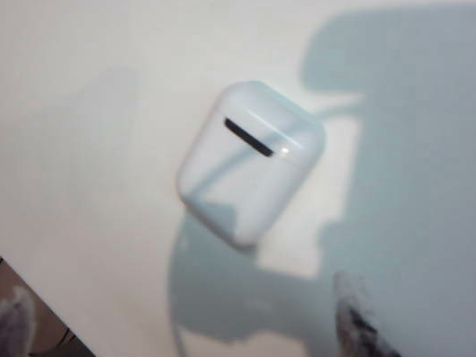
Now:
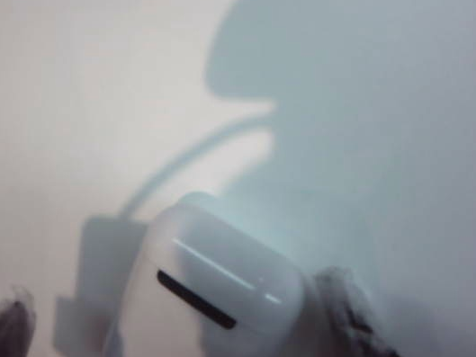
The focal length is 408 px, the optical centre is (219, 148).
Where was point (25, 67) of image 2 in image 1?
[173, 9]
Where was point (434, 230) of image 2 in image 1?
[439, 148]
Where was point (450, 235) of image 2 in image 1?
[449, 152]
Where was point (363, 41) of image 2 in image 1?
[417, 20]
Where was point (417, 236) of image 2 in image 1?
[427, 151]
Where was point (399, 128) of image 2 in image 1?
[430, 79]
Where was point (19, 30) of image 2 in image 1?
out of view
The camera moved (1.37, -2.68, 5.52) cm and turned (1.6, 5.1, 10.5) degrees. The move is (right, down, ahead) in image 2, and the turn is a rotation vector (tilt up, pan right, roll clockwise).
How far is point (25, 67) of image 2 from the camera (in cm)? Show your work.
Match in image 1: (173, 9)
Lens distortion: small
With the camera's turn undone = (173, 9) rotated by (-1.6, -5.1, -10.5) degrees = (113, 33)
Parallax in x = 113 - 25 = 88 px
Pixels from centre = 113 - 219 = -106 px
Depth = (focal length * move right - pixels from centre * move ahead) / parallax = (408 * 1.37 - (-106) * 5.52) / 88 = (558.96 - (-585.12)) / 88 = 1144.08 / 88 = 13.0 cm
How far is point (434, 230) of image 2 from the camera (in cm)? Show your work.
Match in image 1: (439, 148)
Lens distortion: small
With the camera's turn undone = (439, 148) rotated by (-1.6, -5.1, -10.5) degrees = (392, 124)
Parallax in y = 124 - 230 = -106 px
Pixels from centre = 124 - 148 = -24 px
Depth = (focal length * move down - pixels from centre * move ahead) / parallax = (408 * (-2.68) - (-24) * 5.52) / (-106) = (-1093.44 - (-132.48)) / (-106) = -960.96 / (-106) = 9.1 cm
